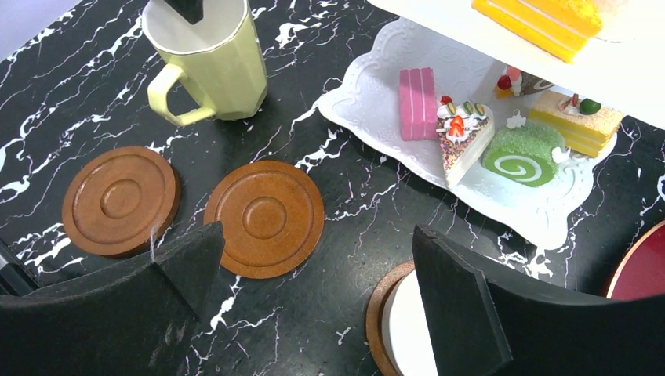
Query: Is a rightward move in the image the correct choice for getting from the mug to the green swirl pastry?
Result: yes
Query: Does moving the green swirl pastry to the image centre require increasing its x-coordinate?
Result: no
Query: Which direction, left or right as seen by the camera, moves the pink cake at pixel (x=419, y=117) horizontally farther from the mug?
Result: right
